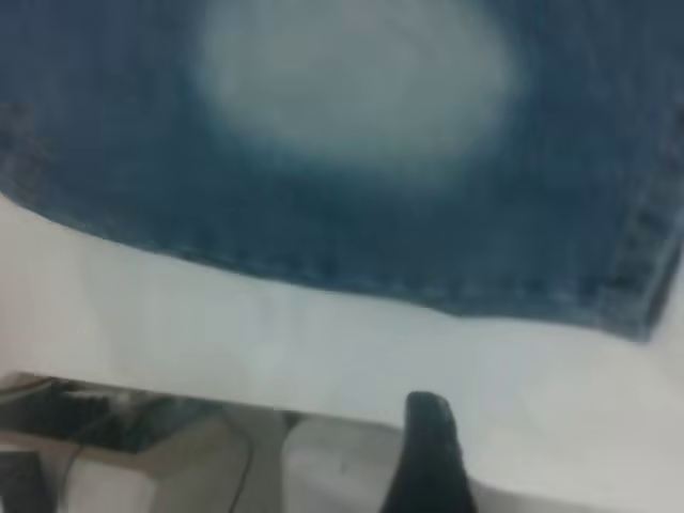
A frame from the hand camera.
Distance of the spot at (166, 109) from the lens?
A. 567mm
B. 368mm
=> B
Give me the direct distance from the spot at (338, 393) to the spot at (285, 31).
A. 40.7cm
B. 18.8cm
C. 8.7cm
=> B
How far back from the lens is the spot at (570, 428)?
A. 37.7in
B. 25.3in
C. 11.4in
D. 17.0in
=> C
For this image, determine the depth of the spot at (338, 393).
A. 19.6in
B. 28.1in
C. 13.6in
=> C
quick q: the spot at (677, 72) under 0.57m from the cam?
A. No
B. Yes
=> B
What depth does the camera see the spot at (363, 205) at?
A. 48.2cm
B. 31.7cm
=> B
